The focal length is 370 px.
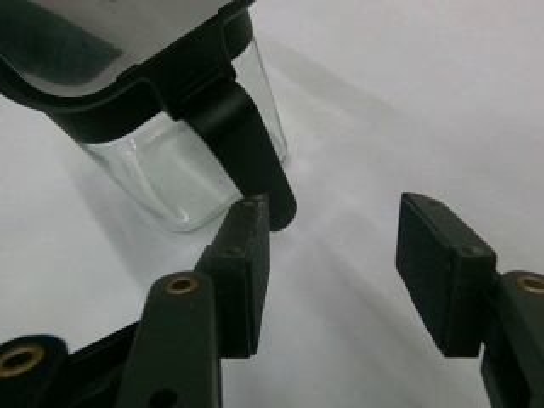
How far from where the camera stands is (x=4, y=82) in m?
0.073

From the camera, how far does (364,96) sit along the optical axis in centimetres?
19.5

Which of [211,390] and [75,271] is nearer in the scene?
[211,390]

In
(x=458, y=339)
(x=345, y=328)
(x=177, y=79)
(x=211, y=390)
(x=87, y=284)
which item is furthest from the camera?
(x=87, y=284)

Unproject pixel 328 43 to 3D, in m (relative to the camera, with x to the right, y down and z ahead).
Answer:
(0.035, -0.099, 0.225)

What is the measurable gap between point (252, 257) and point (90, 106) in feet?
0.167

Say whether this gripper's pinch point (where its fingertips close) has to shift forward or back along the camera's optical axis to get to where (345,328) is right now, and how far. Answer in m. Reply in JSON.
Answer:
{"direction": "forward", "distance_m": 0.024}

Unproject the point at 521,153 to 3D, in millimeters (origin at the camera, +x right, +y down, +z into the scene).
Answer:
(111, -22, 154)

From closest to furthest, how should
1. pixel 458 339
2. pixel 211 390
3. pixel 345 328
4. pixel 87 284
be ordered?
pixel 211 390 → pixel 458 339 → pixel 345 328 → pixel 87 284

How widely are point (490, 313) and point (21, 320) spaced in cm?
18.6

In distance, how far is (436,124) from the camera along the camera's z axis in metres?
0.173

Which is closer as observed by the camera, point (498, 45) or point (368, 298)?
point (368, 298)

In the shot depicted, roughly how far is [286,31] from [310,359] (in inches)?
7.91

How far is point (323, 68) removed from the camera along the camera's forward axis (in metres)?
0.214

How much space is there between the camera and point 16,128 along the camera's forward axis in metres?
0.250

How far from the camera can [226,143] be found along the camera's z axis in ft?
0.356

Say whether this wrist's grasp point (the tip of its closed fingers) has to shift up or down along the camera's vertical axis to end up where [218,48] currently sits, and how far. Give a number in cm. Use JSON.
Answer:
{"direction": "up", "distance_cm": 4.8}

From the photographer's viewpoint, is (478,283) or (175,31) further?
(175,31)

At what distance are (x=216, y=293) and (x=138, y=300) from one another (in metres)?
0.105

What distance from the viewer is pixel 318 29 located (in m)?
0.234

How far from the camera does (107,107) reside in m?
0.106

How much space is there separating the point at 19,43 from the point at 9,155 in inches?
7.87

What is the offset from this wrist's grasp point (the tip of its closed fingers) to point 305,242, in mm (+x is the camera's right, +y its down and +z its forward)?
(-5, 10, 47)

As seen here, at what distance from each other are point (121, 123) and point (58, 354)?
0.071 m

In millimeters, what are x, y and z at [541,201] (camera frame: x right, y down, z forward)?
(110, -1, 141)

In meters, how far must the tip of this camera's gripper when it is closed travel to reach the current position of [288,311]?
0.050

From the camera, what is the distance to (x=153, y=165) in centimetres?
13.1
